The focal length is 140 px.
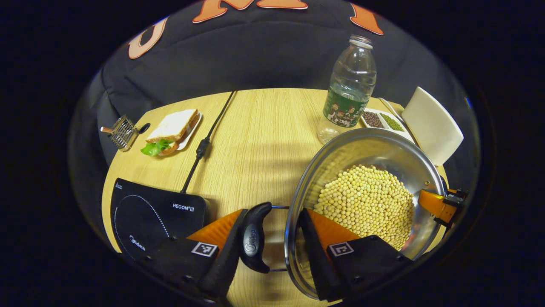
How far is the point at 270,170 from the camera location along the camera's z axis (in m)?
0.21

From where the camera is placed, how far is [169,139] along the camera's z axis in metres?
0.23

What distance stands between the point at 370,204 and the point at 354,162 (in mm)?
75

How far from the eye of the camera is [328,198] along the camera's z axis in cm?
15.7

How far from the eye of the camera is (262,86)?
452mm

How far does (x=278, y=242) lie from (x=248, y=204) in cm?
7.2

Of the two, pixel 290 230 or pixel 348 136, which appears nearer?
pixel 290 230

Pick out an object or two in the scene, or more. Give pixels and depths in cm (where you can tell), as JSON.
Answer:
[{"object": "sandwich", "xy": [172, 130], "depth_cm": 23.4}, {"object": "water bottle", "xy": [349, 94]}, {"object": "induction cooktop", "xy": [153, 218]}, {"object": "beans", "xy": [368, 204], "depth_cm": 14.4}, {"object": "table", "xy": [255, 140], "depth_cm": 24.8}]

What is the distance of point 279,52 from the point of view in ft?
1.06

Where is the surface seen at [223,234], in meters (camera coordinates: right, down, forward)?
(-0.038, 0.070, 0.084)

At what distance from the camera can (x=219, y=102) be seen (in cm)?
35.7

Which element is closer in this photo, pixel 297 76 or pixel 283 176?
pixel 283 176

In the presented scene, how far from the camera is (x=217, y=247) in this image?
0.206ft

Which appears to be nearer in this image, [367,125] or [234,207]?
[234,207]

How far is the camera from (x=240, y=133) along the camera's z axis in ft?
0.86

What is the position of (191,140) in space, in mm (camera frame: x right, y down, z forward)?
(-178, -38, 261)

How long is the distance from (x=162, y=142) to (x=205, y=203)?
19.8 cm

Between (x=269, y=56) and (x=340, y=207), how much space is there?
1.627 feet
